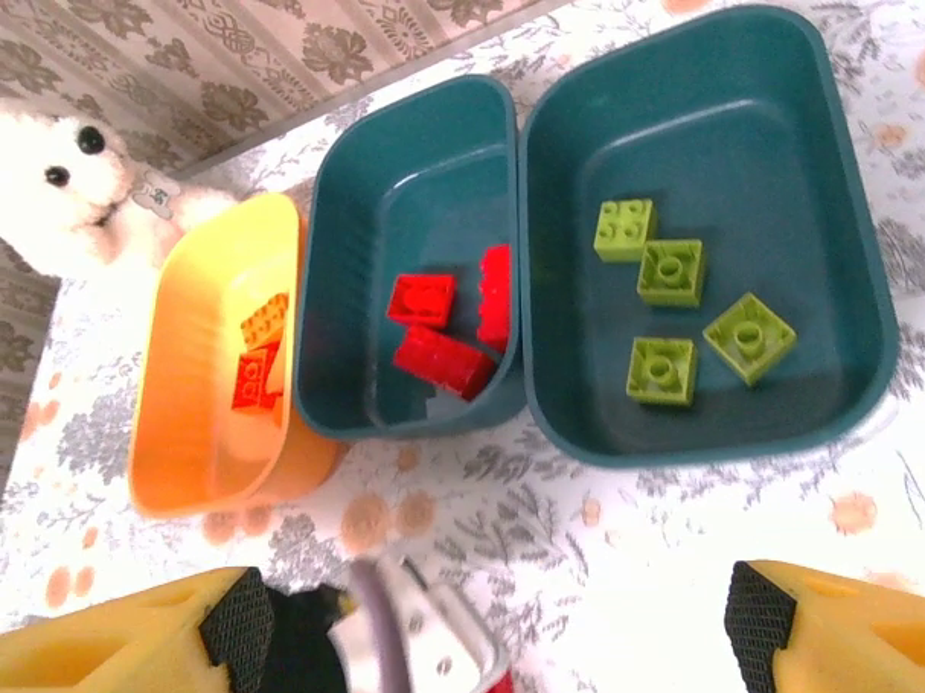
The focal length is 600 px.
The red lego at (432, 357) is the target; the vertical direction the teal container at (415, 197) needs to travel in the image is down.
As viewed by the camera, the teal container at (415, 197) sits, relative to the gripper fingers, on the left.
